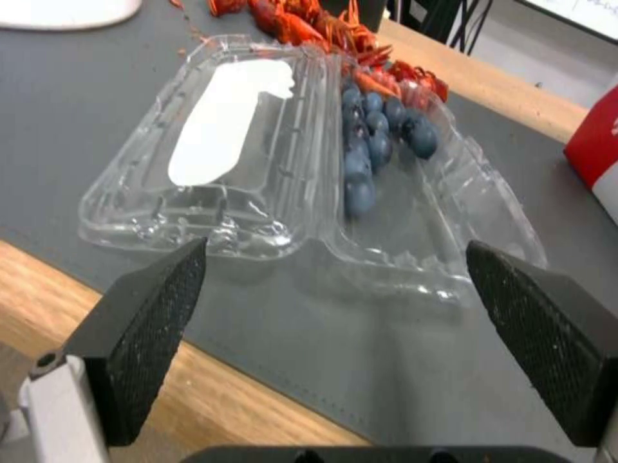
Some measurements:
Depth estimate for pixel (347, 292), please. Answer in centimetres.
roughly 15.3 cm
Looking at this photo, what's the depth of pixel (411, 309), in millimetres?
roughly 158 mm
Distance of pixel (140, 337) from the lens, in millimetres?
roughly 75 mm
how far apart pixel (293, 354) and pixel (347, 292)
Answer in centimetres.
roughly 3.9 cm
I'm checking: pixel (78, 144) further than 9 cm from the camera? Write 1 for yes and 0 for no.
1
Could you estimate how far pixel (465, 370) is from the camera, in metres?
roughly 0.144 m
